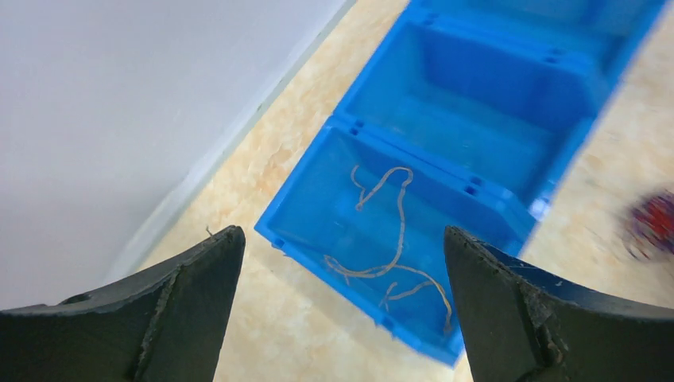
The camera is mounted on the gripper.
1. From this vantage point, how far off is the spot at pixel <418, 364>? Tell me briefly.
In this image, the depth of the spot at pixel <418, 364> is roughly 38.2 centimetres.
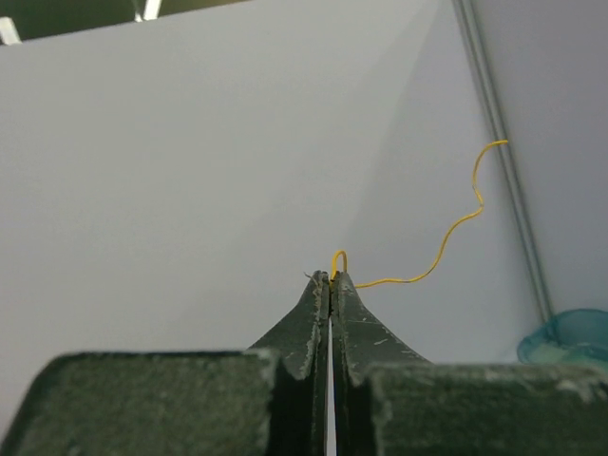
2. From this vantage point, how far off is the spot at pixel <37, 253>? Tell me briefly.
In this image, the depth of the spot at pixel <37, 253> is roughly 58.8 centimetres.
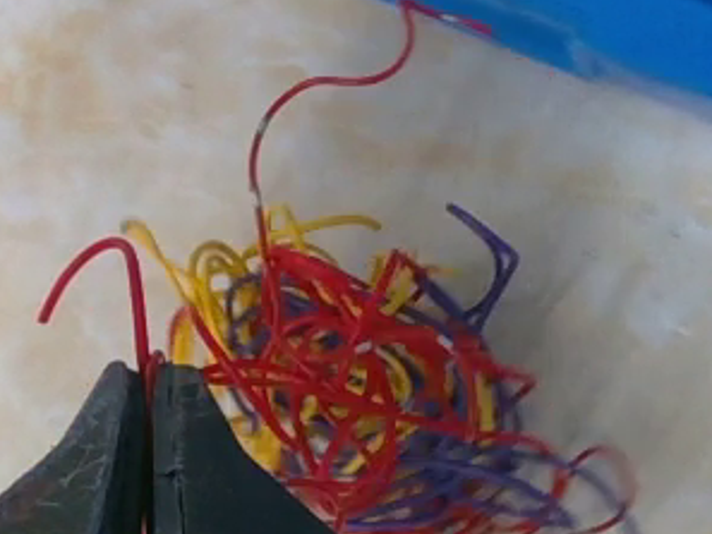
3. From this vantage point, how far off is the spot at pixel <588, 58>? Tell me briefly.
In this image, the depth of the spot at pixel <588, 58> is roughly 21.5 centimetres.
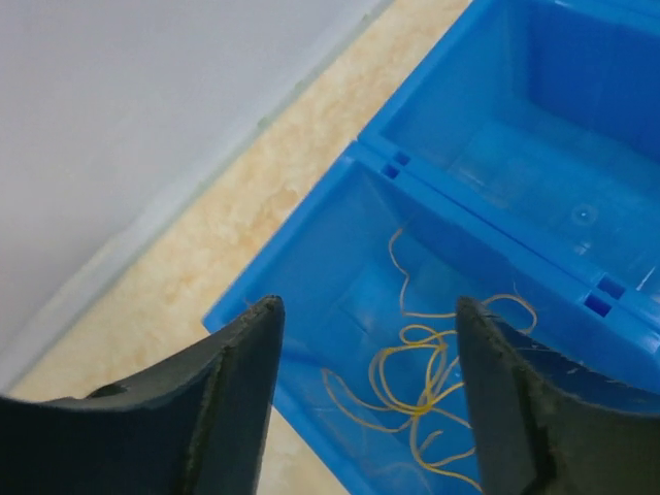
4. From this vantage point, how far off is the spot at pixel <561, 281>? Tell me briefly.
In this image, the depth of the spot at pixel <561, 281> is roughly 20.9 centimetres.
